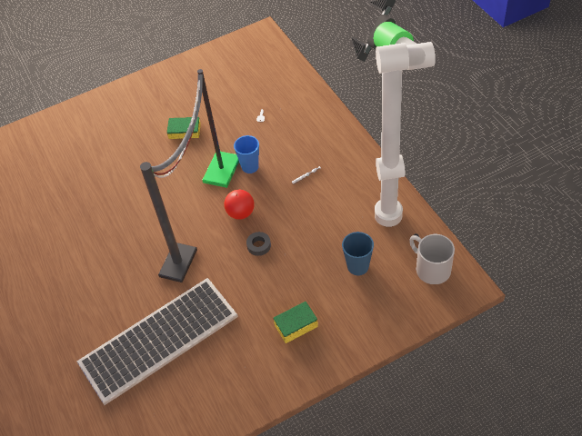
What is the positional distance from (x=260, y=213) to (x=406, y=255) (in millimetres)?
388

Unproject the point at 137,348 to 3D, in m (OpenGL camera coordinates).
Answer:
(-0.350, -0.298, -1.834)

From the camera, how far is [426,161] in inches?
130.79

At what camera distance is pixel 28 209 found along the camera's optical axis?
2123mm

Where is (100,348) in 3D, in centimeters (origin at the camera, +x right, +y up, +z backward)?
(-43.8, -30.0, -184.4)

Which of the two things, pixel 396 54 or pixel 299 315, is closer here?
pixel 396 54

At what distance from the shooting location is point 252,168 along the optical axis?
2.123 meters

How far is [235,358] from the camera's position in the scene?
181.9 centimetres

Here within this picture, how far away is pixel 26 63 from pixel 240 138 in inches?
85.47

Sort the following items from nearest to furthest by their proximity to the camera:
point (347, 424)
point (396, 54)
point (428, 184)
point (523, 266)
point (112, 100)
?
point (396, 54) < point (112, 100) < point (347, 424) < point (523, 266) < point (428, 184)

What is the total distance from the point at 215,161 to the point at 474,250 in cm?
129.5

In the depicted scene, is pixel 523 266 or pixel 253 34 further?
pixel 523 266

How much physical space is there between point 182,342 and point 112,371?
0.168 meters

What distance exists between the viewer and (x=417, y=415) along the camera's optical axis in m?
2.675

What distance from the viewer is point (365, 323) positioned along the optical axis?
1847 mm

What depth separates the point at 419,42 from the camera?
3751mm

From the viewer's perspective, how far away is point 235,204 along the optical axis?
1.999 m
